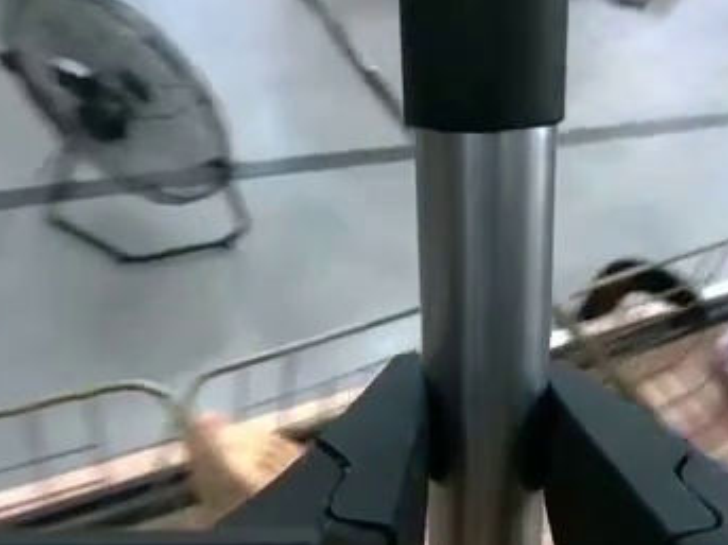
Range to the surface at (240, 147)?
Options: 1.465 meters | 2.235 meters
2.235 meters
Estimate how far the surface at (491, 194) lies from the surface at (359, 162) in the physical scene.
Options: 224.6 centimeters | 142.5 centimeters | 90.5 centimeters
224.6 centimeters
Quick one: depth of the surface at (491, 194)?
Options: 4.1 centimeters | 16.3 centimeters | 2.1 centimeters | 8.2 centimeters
8.2 centimeters
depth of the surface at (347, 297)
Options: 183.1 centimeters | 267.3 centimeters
183.1 centimeters
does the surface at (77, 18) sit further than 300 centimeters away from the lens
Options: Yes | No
No
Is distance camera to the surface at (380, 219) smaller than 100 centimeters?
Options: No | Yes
No
